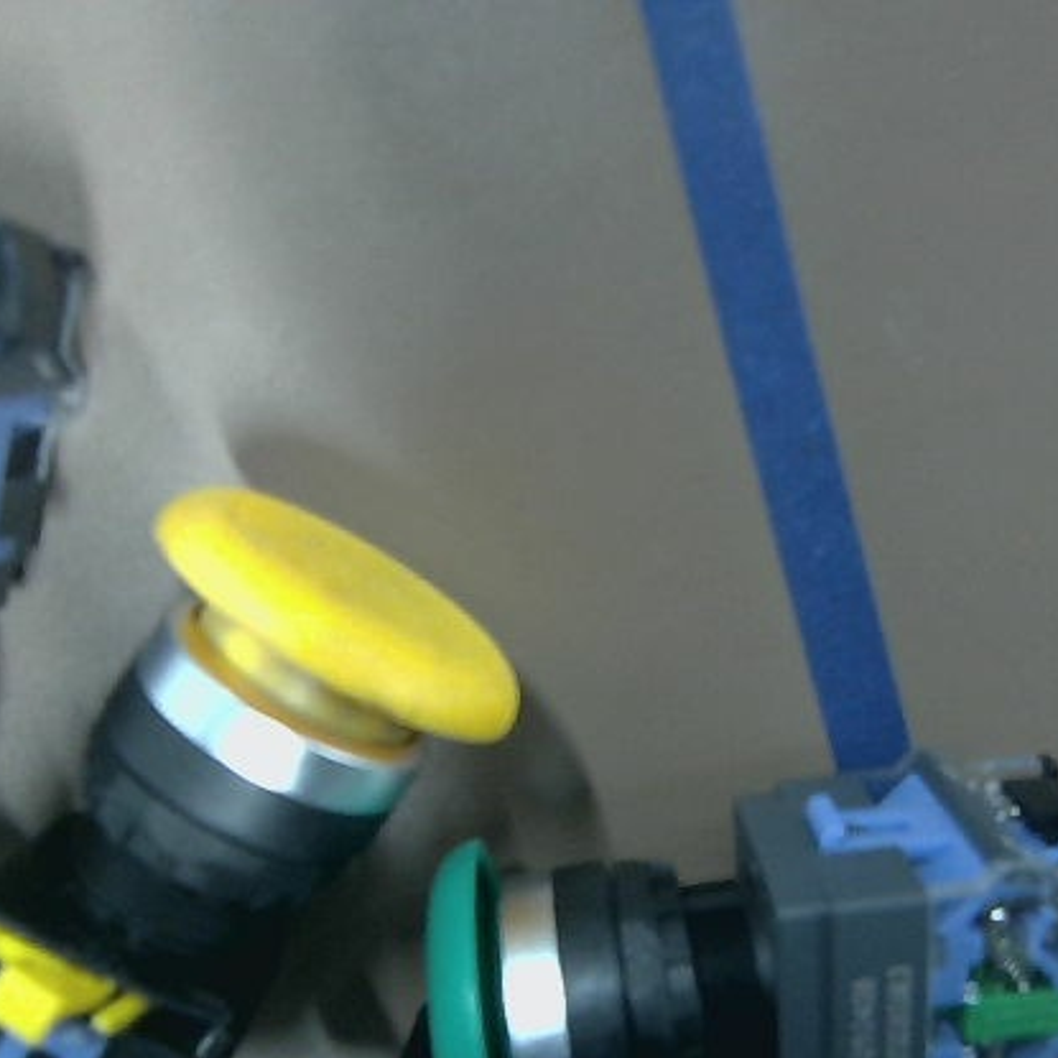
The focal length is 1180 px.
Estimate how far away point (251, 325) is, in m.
0.134
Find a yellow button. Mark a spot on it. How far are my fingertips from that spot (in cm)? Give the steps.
Where the fingertips would meet: at (777, 1040), depth ≈ 16.0 cm
Yellow button: at (330, 600), depth ≈ 11.2 cm
Ahead = object depth - fingertip depth = 11.2 - 16.0 = -4.8 cm
Right of the fingertips ≈ -4.6 cm
Down from the fingertips ≈ -5.9 cm
Straight-line distance = sqrt(ahead^2 + right^2 + down^2) = sqrt((-4.8)^2 + (-4.6)^2 + (-5.9)^2) = 8.9 cm
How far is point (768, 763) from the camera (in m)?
0.149
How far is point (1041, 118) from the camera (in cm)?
13.9
